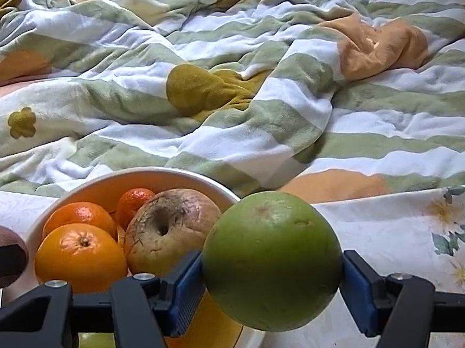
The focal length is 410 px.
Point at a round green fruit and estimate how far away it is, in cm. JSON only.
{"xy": [271, 255], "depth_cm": 11.6}
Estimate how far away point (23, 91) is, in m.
0.687
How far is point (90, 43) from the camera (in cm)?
80.1
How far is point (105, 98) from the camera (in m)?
0.676
